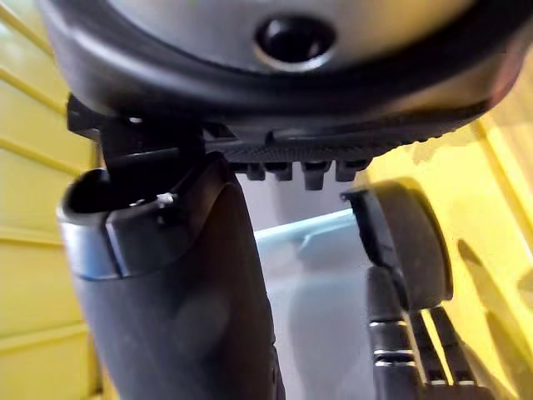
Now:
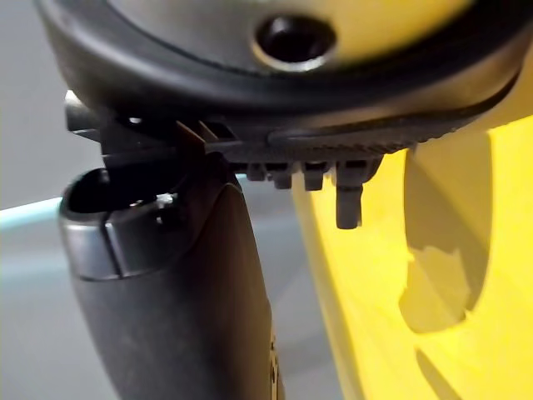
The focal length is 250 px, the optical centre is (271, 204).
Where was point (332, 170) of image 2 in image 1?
on the gripper
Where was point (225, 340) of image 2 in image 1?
on the gripper
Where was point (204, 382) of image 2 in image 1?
on the gripper
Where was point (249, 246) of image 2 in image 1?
on the gripper
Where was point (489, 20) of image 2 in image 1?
on the gripper
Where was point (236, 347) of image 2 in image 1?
on the gripper
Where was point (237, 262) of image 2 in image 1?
on the gripper
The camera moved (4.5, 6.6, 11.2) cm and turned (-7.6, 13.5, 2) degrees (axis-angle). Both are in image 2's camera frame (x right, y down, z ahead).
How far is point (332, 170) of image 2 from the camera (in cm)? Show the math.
Same point in image 1: it moves with the camera, so can't triangulate
Estimated depth ≈ 11.1 cm
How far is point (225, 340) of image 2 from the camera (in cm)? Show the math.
Same point in image 1: it moves with the camera, so can't triangulate
Estimated depth ≈ 6.2 cm
